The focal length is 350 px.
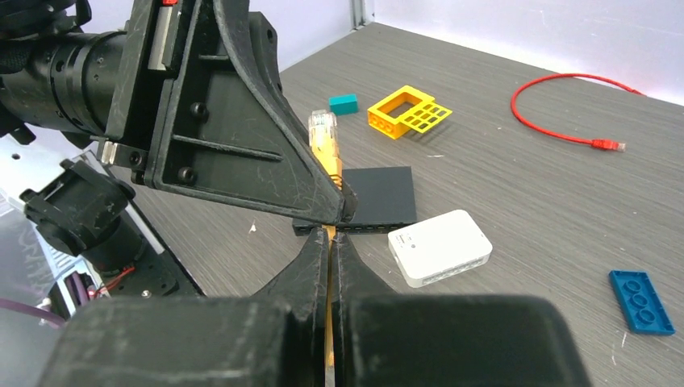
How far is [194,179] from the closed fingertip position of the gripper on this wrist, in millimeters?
66

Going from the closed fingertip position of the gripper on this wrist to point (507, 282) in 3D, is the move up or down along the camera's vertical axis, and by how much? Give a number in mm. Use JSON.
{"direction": "down", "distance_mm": 76}

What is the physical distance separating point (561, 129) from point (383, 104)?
281 millimetres

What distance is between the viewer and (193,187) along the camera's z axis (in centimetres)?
15.3

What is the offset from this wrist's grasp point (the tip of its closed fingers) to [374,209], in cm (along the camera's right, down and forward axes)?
(5.0, -0.4, 29.7)

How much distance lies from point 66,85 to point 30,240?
0.48 m

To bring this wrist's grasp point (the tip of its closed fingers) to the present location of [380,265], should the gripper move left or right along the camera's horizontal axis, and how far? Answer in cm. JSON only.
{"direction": "right", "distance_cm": 5.4}

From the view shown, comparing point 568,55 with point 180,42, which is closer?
point 180,42

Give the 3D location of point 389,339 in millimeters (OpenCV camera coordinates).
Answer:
(5, 13, 32)

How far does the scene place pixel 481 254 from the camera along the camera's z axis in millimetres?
386

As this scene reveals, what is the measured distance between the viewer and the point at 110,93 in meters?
0.16

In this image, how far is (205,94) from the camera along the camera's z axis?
0.16 m

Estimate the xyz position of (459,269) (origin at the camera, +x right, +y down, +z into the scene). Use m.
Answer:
(0.138, 0.081, 0.394)

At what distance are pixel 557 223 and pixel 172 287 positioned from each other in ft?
1.57

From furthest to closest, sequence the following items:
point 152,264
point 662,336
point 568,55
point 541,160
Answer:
point 568,55
point 541,160
point 152,264
point 662,336

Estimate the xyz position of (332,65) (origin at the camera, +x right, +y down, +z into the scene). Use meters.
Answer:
(-0.011, -0.291, 0.766)

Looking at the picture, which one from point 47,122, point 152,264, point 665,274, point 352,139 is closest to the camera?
point 47,122

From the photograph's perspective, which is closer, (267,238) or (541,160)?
(267,238)

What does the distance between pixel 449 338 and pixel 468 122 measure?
23.58 inches

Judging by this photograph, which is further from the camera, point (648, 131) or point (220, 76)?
point (648, 131)

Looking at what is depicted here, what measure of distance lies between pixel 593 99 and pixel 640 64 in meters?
0.09

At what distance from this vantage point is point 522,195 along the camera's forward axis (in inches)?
18.20

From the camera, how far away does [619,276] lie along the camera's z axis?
0.37 m

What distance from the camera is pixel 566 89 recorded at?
60.6cm

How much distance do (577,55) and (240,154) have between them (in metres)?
0.71

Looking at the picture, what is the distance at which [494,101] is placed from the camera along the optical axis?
60.9 centimetres

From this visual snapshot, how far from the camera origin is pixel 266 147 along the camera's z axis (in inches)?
5.88
